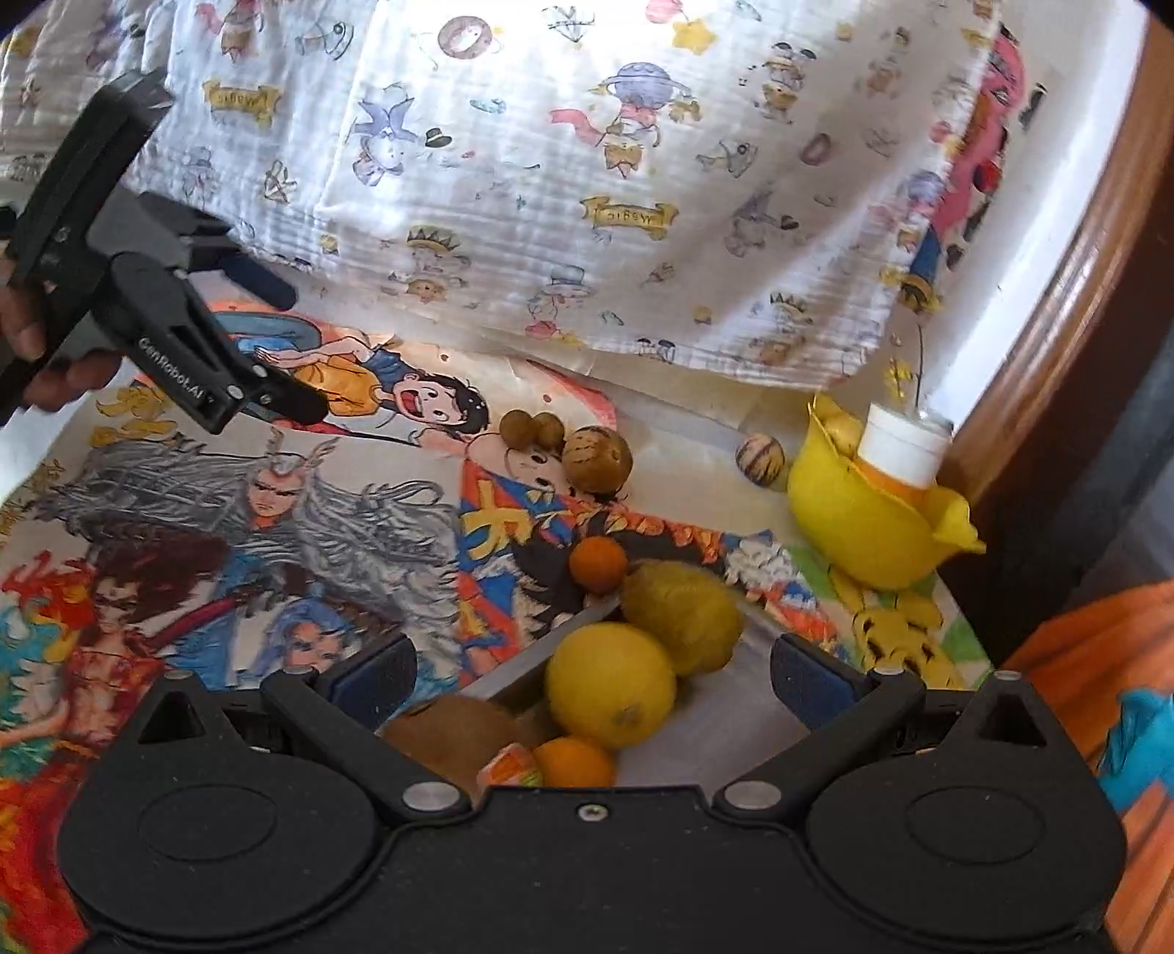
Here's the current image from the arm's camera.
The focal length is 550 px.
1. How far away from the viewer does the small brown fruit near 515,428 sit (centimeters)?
The depth is 39.4 centimeters.
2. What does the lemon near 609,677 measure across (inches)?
Around 2.2 inches, I'd say.
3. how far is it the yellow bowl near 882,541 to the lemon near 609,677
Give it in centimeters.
Around 31.0 centimeters, point to point.
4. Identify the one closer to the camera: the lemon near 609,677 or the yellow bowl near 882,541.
The lemon is closer.
